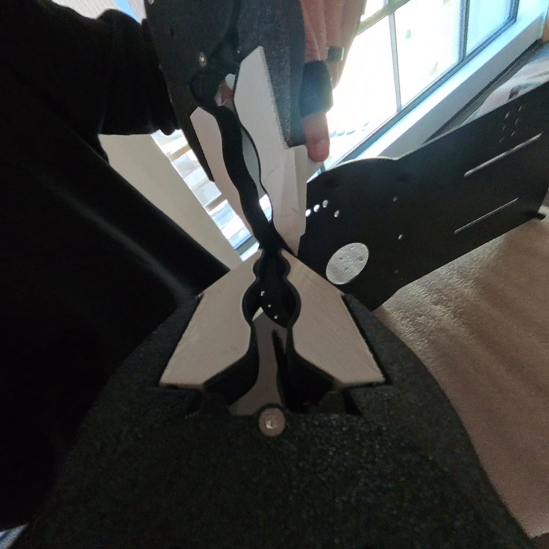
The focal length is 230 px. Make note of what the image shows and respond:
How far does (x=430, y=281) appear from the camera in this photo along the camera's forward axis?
234mm

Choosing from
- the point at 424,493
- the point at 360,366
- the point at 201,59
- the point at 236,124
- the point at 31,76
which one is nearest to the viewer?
the point at 424,493

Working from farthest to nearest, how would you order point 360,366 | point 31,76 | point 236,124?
point 31,76, point 236,124, point 360,366

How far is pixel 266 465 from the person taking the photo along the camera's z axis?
0.147 feet

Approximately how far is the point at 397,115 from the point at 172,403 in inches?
126.77

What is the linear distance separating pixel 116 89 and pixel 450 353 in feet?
1.56

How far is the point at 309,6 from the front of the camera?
112mm

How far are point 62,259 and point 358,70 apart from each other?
276.8 cm

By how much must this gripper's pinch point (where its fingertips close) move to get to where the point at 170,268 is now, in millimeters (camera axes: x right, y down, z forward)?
(-165, 6, 214)

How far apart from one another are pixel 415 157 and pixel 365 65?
278.5 centimetres

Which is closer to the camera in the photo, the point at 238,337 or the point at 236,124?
the point at 238,337

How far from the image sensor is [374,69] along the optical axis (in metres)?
2.17

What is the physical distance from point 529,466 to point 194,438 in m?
0.20

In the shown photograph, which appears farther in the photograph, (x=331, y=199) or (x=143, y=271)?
(x=143, y=271)

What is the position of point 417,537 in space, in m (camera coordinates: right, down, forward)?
(0.023, 0.042, 0.037)

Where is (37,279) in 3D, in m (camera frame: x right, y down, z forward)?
(-0.239, 0.005, 0.232)

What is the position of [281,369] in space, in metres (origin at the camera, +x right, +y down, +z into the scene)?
(0.007, 0.100, 0.244)

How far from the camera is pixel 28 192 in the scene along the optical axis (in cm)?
23.1

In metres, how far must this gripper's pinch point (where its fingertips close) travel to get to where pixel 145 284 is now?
0.25

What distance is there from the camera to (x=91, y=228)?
27.3cm

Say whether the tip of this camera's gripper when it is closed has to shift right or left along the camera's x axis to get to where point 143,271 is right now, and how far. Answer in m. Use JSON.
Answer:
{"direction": "left", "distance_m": 0.182}

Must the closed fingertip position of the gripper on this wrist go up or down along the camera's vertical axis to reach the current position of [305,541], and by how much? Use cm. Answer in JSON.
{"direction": "down", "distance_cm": 5.8}

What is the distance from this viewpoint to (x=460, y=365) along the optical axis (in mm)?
177

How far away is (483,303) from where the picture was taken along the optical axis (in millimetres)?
199

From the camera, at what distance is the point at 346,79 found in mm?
2050

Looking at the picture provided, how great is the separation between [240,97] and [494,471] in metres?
0.25
